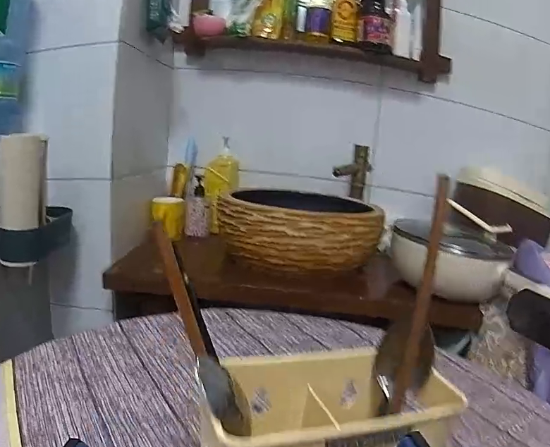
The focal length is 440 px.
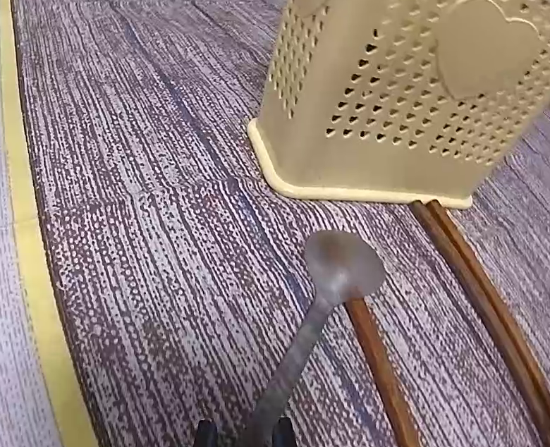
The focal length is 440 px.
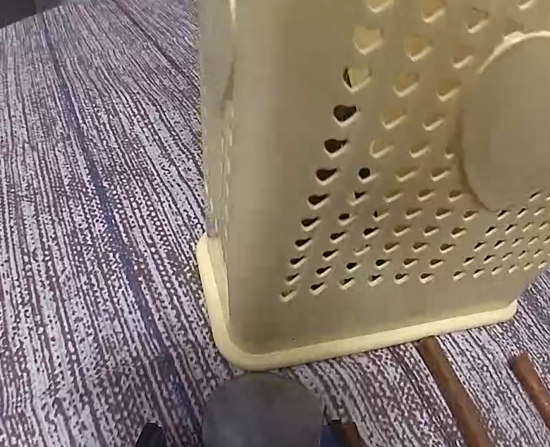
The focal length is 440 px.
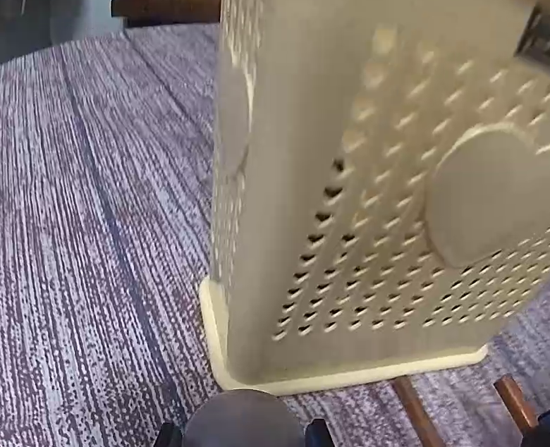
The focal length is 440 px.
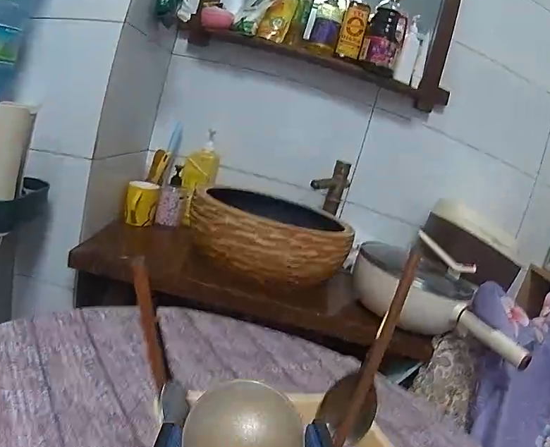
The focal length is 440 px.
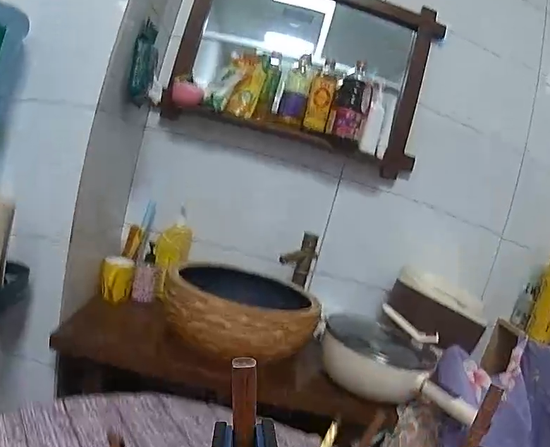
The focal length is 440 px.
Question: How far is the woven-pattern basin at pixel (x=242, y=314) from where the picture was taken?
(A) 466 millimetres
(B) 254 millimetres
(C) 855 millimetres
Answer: C

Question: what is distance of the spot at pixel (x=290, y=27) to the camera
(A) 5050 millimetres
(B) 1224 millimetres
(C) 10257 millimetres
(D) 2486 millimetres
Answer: B

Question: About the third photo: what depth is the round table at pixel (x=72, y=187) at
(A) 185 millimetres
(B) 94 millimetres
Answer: A

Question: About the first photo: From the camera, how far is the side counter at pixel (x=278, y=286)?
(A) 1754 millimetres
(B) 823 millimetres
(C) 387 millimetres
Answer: B

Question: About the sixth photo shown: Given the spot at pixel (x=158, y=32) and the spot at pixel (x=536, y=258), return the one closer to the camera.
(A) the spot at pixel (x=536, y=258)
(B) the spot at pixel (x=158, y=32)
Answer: B

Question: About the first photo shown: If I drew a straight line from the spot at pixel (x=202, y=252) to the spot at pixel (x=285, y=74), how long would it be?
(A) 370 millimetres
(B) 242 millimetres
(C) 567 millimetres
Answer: C

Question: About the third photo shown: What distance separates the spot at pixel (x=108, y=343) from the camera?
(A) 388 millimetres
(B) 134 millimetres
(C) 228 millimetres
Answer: B

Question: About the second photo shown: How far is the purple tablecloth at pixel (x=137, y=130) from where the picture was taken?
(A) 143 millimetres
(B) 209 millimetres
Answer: B

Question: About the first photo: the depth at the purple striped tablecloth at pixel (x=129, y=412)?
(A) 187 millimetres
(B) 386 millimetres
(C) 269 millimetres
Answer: B

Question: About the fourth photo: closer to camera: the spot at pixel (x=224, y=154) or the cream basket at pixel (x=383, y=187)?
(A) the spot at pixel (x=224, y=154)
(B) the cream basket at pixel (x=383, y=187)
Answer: B

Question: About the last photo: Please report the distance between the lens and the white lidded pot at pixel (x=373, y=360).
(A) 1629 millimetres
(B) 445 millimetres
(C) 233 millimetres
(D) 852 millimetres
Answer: D

